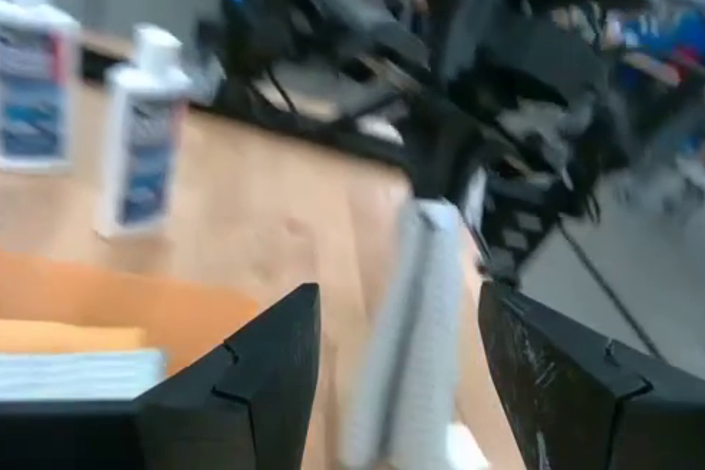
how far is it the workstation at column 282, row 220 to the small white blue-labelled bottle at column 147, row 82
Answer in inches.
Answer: approx 8.6 in
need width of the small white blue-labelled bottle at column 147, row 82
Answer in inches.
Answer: Approximately 2.2 in.
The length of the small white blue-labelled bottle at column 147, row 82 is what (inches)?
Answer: close to 6.9 in
